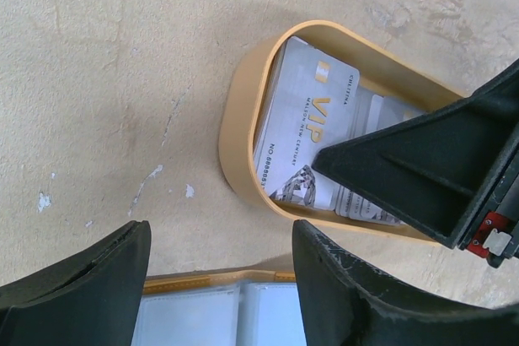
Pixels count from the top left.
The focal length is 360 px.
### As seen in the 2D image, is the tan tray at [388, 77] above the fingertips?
yes

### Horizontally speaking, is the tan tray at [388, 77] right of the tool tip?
yes

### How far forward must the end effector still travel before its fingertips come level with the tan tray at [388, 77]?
11 cm

